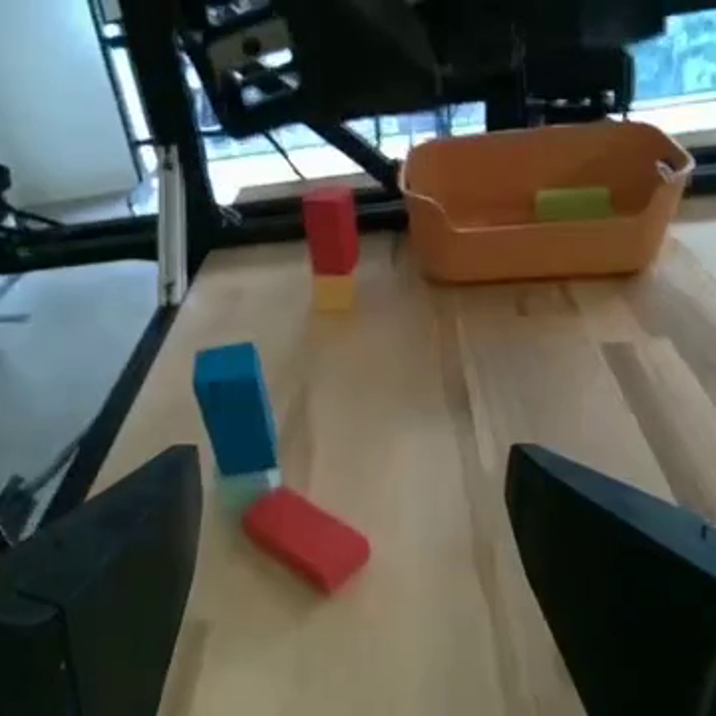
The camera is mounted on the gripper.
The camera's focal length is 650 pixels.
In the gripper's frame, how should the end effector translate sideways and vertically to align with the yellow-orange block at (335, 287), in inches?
1 in to the right; 3 in down.
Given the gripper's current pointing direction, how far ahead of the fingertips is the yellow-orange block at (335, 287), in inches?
16 in.
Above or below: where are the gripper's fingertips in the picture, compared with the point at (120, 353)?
Below.
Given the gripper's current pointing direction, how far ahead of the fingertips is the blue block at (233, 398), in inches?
7 in.
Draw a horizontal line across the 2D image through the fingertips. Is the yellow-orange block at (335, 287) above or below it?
Above.
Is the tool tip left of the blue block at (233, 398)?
No.
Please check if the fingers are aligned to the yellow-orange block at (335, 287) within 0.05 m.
No.
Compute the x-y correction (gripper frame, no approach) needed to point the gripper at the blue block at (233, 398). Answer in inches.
2 in to the left; 3 in down.
